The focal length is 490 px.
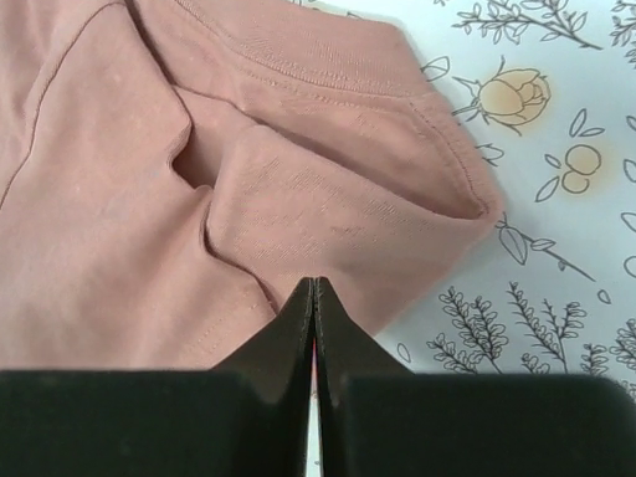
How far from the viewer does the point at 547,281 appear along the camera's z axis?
14.2 cm

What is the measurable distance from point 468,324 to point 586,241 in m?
0.043

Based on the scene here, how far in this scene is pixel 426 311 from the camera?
0.529 ft

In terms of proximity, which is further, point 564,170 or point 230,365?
point 564,170

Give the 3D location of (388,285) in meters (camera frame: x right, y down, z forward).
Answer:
(0.022, 0.015, 0.156)

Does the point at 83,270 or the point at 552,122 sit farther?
the point at 83,270

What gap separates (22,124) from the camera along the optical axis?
8.77 inches

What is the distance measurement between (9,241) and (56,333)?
56 mm

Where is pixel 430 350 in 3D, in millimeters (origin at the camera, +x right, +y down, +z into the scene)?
(37, 37, 162)

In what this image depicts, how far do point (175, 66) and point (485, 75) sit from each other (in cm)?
12.0

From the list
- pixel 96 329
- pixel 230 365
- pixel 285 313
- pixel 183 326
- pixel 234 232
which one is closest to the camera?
pixel 230 365

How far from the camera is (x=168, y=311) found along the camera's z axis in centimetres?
18.9

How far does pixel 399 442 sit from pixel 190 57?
0.619 feet

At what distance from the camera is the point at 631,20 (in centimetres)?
12.2

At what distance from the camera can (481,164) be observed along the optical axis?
140mm

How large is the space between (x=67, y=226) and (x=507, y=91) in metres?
0.183

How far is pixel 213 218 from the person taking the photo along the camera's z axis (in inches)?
6.67

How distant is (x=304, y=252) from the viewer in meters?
0.161

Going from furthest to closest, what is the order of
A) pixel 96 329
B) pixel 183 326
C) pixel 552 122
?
pixel 96 329 → pixel 183 326 → pixel 552 122

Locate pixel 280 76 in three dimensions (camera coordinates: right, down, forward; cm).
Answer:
(-1.3, -5.6, 16.5)

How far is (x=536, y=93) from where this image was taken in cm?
13.6

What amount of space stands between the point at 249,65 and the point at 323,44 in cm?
2.8

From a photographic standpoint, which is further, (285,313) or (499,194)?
(499,194)
